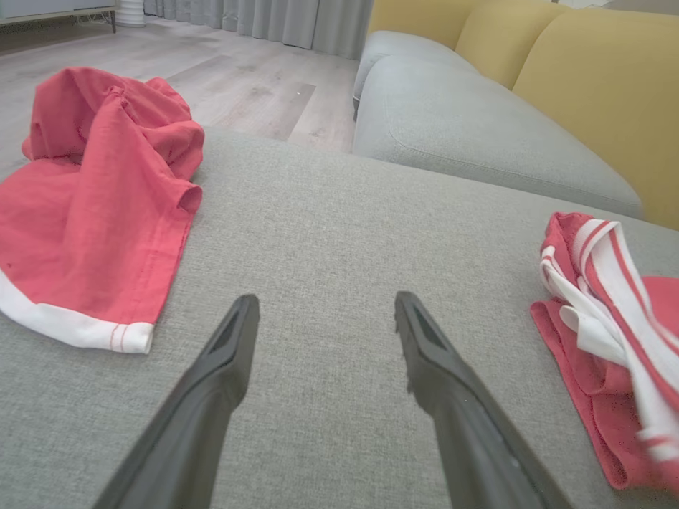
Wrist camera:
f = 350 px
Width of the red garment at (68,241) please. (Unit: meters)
around 0.120 m
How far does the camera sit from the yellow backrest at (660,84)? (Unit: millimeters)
around 754 mm
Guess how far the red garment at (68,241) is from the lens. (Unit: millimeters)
around 197 mm
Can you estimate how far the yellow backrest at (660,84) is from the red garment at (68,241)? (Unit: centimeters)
around 114.4 cm
